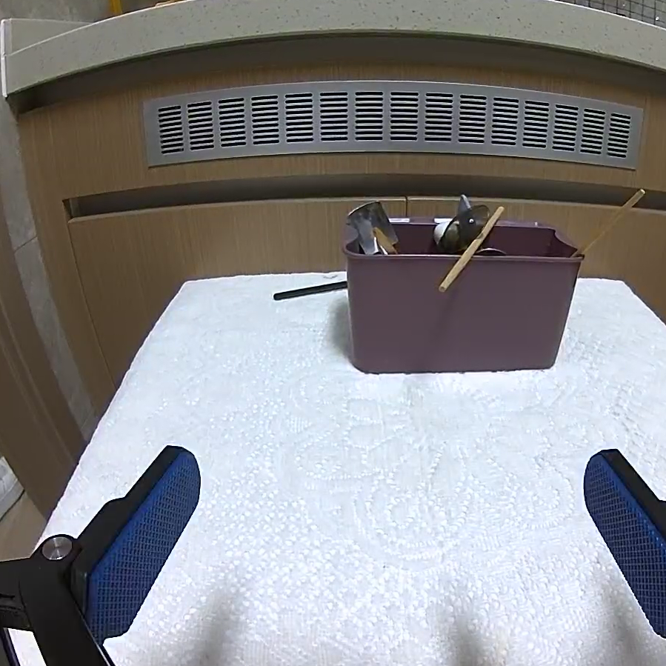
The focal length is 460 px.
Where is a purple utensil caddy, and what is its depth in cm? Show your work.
Position in the image: (461, 304)
Edges: (348, 297), (572, 291)
Apparent size = √((572 - 348)² + (297 - 291)²) = 224 px
Physical size ≈ 17.6 cm
Depth = focal length × physical size / apparent size = 460 × 17.6 / 224 = 36.1 cm
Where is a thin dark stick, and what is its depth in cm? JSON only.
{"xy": [310, 291], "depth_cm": 49.0}
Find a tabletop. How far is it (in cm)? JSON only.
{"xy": [390, 481], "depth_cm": 27.1}
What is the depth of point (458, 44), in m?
0.418
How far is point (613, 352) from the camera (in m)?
0.396
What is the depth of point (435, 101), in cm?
44.7
